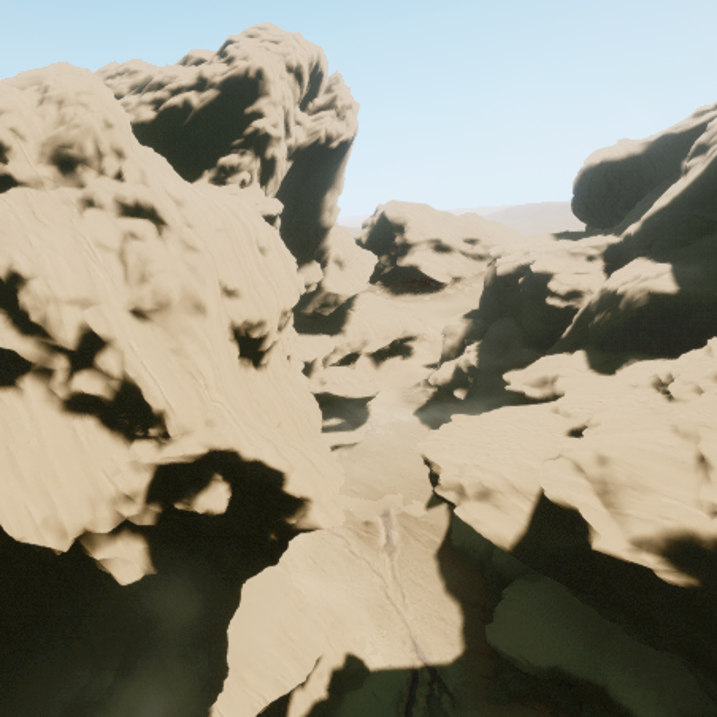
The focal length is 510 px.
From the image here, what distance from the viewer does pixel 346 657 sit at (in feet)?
135

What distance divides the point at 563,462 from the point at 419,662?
21927 mm

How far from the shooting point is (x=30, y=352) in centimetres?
2683

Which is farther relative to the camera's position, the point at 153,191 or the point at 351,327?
the point at 351,327

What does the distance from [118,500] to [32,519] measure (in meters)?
3.69

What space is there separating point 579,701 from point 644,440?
18.1 m

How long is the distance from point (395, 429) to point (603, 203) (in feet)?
152

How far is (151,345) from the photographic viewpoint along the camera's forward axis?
2881cm

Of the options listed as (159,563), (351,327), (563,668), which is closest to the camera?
(159,563)

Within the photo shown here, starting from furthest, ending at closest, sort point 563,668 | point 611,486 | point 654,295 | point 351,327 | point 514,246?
point 351,327 → point 514,246 → point 654,295 → point 563,668 → point 611,486

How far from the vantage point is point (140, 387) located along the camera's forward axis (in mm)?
27431

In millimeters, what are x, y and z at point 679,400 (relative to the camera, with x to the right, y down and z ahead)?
(20693, 2461, 35222)

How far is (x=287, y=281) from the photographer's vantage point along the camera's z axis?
3837cm

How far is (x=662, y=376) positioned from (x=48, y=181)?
46.4m

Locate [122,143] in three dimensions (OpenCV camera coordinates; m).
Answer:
(-17.84, -16.28, 35.54)

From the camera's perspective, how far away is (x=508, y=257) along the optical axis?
2853 inches

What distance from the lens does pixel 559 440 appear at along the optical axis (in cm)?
3646

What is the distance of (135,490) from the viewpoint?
25.3 meters

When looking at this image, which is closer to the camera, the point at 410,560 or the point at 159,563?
the point at 159,563

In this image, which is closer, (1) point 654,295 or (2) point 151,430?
(2) point 151,430

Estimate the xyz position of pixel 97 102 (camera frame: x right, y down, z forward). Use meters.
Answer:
(-20.45, -20.07, 36.29)

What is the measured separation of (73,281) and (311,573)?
33.8 m

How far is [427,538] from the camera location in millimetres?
51616
